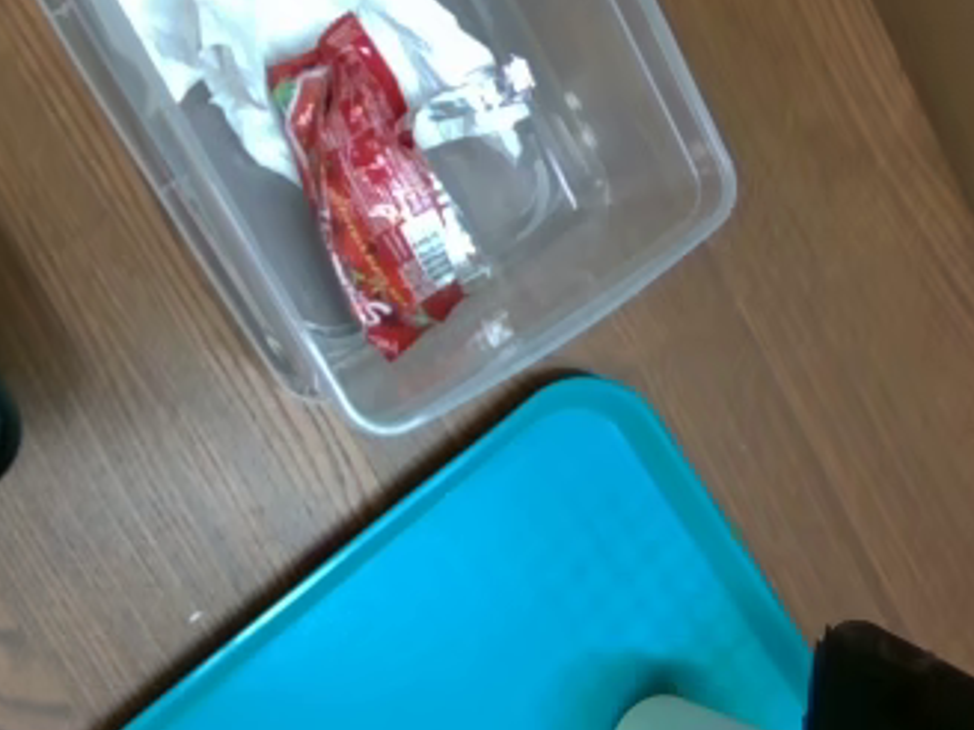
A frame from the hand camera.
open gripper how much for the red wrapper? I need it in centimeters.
I'd say 4.9 cm.
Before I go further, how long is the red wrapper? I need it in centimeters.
I'd guess 12.3 cm.
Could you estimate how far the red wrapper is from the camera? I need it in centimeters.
About 39.7 cm.
